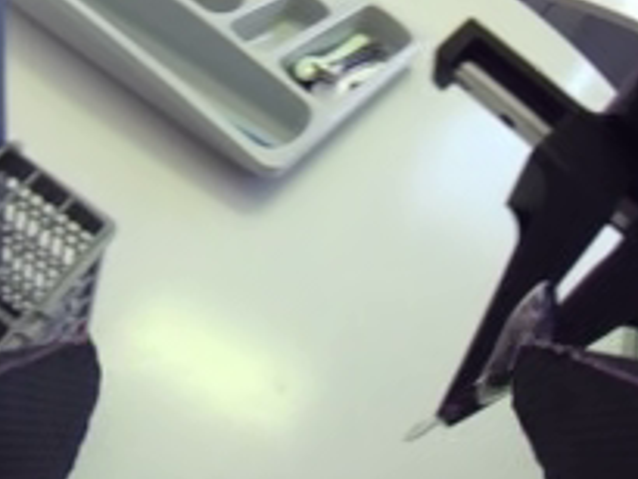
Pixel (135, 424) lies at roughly 34.6 centimeters from the camera.
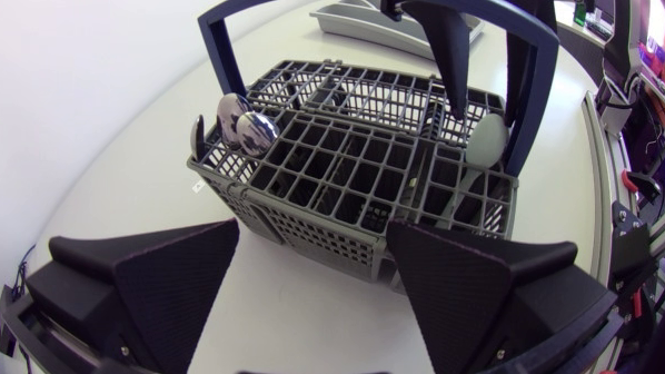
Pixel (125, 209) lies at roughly 30.4 centimeters from the camera.
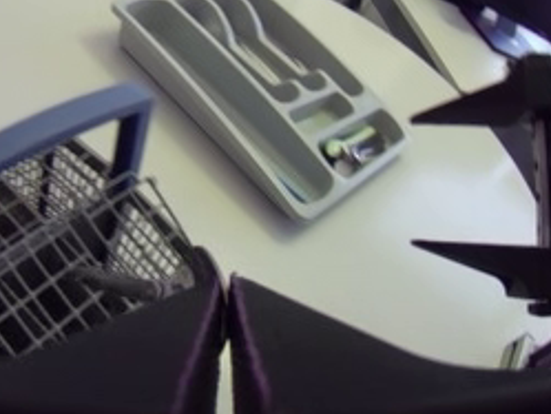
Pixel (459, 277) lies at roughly 61.0 centimeters from the camera.
